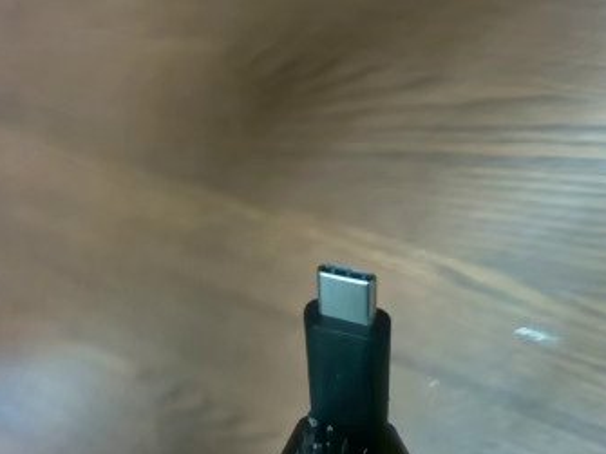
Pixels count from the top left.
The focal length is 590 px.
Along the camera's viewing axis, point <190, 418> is 19 inches out.
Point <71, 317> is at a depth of 22 inches.
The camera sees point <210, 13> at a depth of 20 inches.
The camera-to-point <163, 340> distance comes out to 20 inches.
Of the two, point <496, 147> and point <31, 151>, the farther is point <31, 151>.
